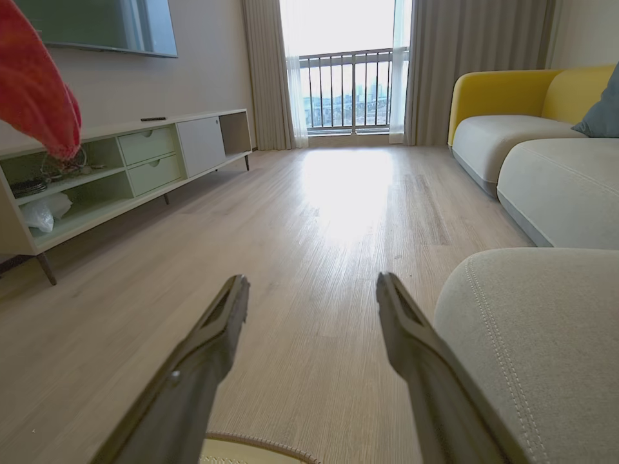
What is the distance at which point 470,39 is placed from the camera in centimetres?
297.0

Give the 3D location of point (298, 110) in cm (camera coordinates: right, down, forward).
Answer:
(-12.0, -130.6, 345.2)

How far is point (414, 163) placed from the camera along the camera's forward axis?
257.6 centimetres

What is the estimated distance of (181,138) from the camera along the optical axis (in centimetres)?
175.8

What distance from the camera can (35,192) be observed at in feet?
3.620

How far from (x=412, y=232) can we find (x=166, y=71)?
1949 millimetres

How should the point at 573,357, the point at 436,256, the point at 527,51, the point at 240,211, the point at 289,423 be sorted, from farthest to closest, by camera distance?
the point at 527,51
the point at 240,211
the point at 436,256
the point at 289,423
the point at 573,357

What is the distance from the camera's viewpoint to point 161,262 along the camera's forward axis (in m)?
1.307

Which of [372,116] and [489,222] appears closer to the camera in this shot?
[489,222]

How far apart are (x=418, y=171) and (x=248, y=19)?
90.86 inches

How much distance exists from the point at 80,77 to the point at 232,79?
65.01 inches

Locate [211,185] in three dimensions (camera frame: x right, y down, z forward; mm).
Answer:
(-722, -336, 2359)

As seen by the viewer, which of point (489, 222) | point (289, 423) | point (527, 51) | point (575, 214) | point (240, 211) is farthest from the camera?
point (527, 51)

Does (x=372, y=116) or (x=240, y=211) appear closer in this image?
(x=240, y=211)

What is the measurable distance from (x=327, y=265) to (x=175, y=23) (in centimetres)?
215.9

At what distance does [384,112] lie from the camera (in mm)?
3488

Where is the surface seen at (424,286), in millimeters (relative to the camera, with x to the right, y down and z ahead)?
(366, 175, 1021)

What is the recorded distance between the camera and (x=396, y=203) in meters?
1.734

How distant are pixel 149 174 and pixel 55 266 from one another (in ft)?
1.859

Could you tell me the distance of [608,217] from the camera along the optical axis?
0.756 metres

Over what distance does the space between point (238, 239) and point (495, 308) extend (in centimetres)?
120.8

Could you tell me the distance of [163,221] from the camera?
1744mm
